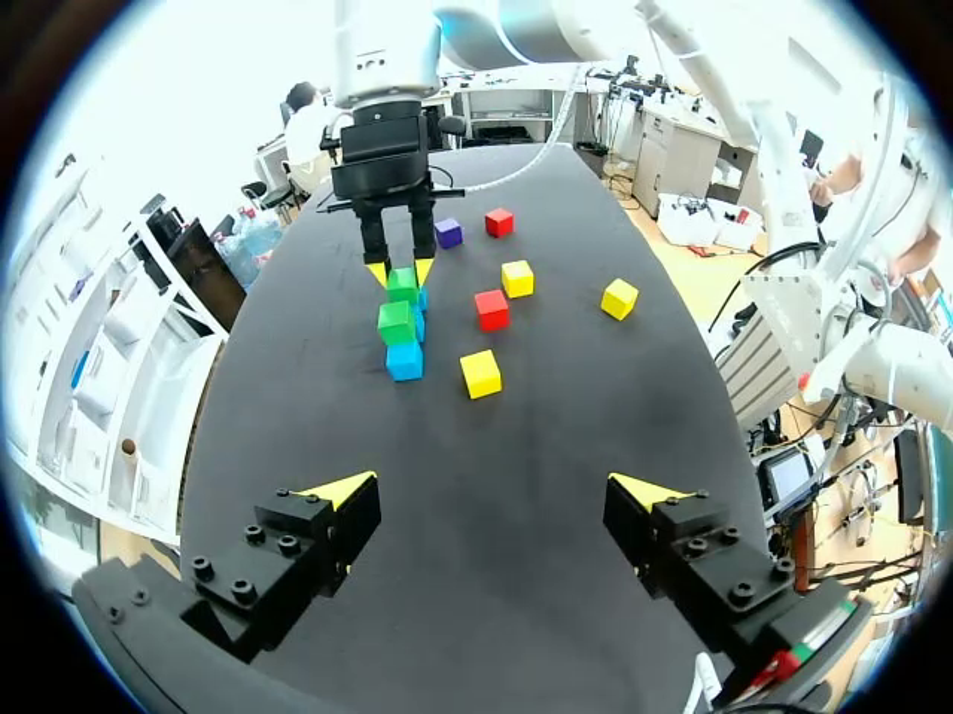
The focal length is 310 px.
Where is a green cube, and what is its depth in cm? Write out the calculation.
Position in the image: (395, 319)
Endpoints: (393, 302), (399, 345)
Apparent span = sqrt((399 - 393)^2 + (345 - 302)^2) = 43 px
Actual span: about 4.3 cm
Depth = focal length * actual span / apparent span = 310 * 4.3 / 43 = 31.0 cm
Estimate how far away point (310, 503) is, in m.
0.070
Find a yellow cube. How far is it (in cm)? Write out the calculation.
Position in the image: (481, 372)
Endpoints: (475, 353), (488, 394)
Apparent span = sqrt((488 - 475)^2 + (394 - 353)^2) = 43 px
Actual span: about 4.1 cm
Depth = focal length * actual span / apparent span = 310 * 4.1 / 43 = 29.6 cm
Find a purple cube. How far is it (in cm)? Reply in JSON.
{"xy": [448, 229], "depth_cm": 41.2}
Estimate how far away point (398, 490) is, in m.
0.257
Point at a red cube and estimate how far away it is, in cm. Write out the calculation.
Position in the image: (492, 304)
Endpoints: (489, 292), (496, 329)
Apparent span = sqrt((496 - 489)^2 + (329 - 292)^2) = 38 px
Actual span: about 4.0 cm
Depth = focal length * actual span / apparent span = 310 * 4.0 / 38 = 32.6 cm
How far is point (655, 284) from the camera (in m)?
0.373
